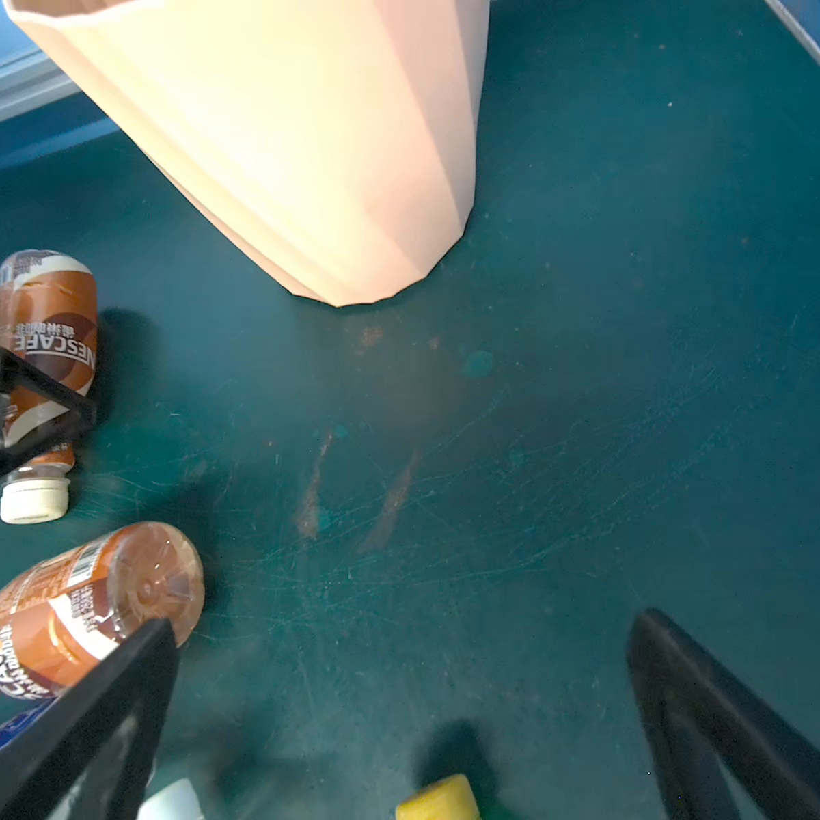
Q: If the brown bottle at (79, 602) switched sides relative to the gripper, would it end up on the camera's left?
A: no
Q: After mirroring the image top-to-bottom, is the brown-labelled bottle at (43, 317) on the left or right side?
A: left
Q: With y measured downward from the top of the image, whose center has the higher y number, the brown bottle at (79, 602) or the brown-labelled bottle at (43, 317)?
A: the brown bottle
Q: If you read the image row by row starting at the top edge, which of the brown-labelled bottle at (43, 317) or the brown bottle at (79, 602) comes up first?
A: the brown-labelled bottle
